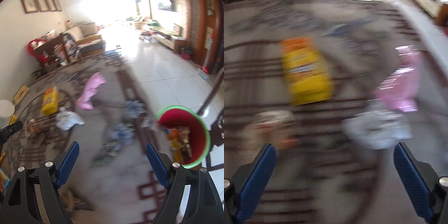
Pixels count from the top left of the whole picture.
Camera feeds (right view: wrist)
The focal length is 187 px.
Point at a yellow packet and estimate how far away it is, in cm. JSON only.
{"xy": [305, 70], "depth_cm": 30.3}
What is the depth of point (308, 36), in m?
0.42
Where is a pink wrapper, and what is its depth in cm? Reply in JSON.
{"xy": [400, 81], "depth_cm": 31.8}
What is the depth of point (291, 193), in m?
0.22
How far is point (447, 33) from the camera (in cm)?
210.4
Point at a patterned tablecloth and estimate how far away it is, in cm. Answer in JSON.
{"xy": [306, 203], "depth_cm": 21.6}
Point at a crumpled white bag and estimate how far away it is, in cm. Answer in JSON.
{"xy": [376, 130], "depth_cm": 24.8}
